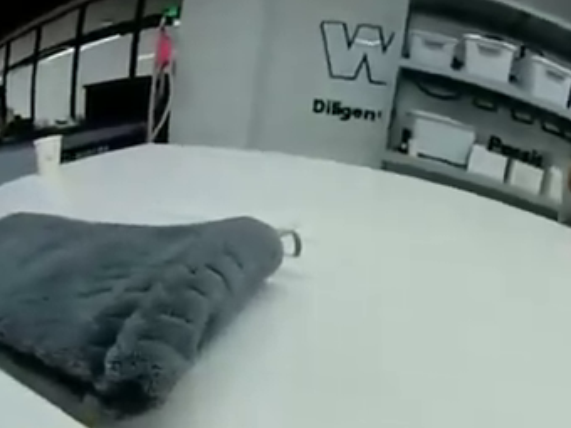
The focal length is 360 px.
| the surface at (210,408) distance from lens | 154mm. |
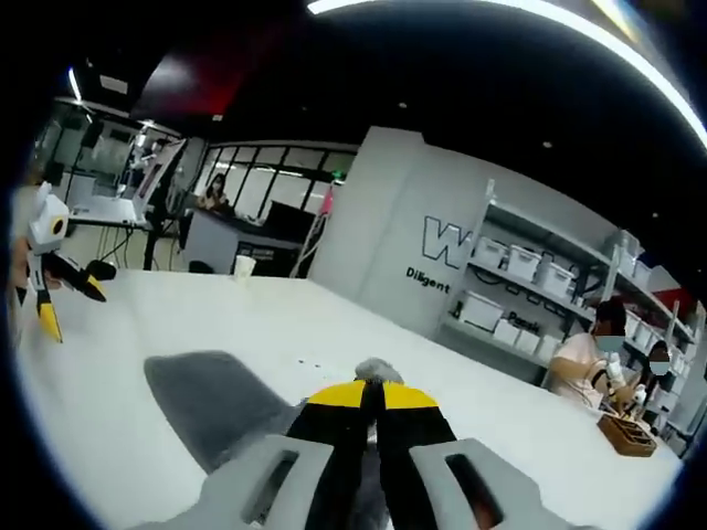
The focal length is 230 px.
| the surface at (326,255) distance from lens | 2839mm. |
